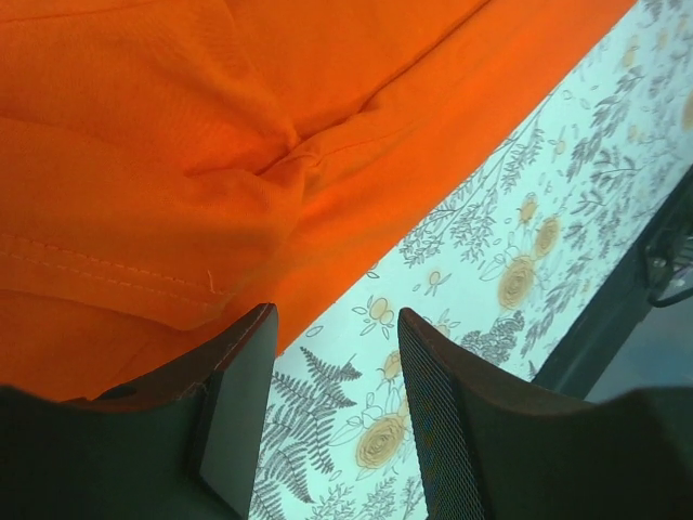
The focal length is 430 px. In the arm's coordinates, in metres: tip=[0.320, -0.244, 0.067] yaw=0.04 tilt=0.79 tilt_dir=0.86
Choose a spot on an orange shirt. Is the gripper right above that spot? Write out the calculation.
Orange shirt: at (212, 157)
Where the gripper would land: (286, 284)
Gap right in the image ~ -0.024 m
Gap up in the image ~ 0.052 m
Image right, in the arm's axes = (cos(yaw), sin(yaw)) = (cos(0.04), sin(0.04)) = (0.999, 0.040)
Image up, in the arm's axes = (-sin(yaw), cos(yaw)) = (-0.040, 0.999)
Move = gap right * image right + gap up * image up = -0.024 * (0.999, 0.040) + 0.052 * (-0.040, 0.999) = (-0.026, 0.051) m
Target = tip + move = (0.320, -0.244) + (-0.026, 0.051) = (0.294, -0.193) m
Distance to move = sqrt((-0.026)**2 + 0.051**2) = 0.057 m
Lined up (within 0.02 m)? 0.057 >= 0.02, so no
